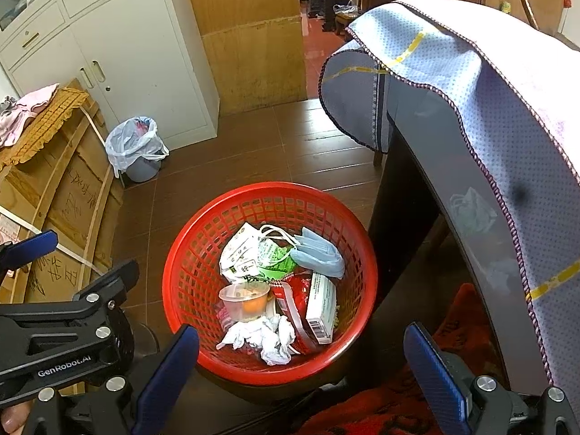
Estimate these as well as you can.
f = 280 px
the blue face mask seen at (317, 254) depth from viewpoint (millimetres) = 304
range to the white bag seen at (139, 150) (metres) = 0.931
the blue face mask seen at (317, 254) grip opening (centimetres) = 3.9
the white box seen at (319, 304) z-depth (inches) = 10.9
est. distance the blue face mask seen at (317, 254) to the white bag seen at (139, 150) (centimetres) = 100.9
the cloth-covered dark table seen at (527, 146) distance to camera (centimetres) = 8.6
